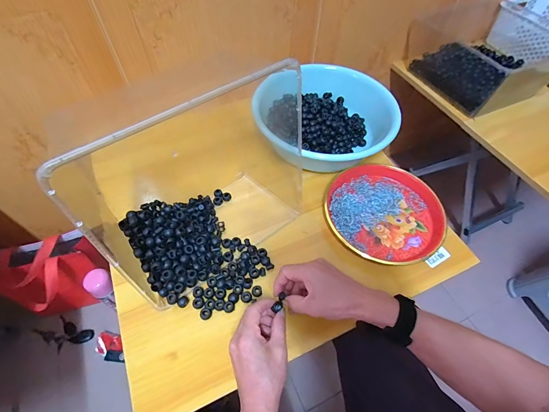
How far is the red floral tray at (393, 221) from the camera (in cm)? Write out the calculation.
Opposite edges: (325, 214), (445, 214)
Actual size ≈ 23.7 cm
Apparent size = 445 - 325 = 120 px
Focal length ≈ 290 px
Depth = focal length · actual size / apparent size = 290 · 23.7 / 120 = 57.3 cm
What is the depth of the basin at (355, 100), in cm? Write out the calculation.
Opposite edges: (252, 116), (401, 116)
Actual size ≈ 33.6 cm
Apparent size = 401 - 252 = 149 px
Depth = focal length · actual size / apparent size = 290 · 33.6 / 149 = 65.4 cm
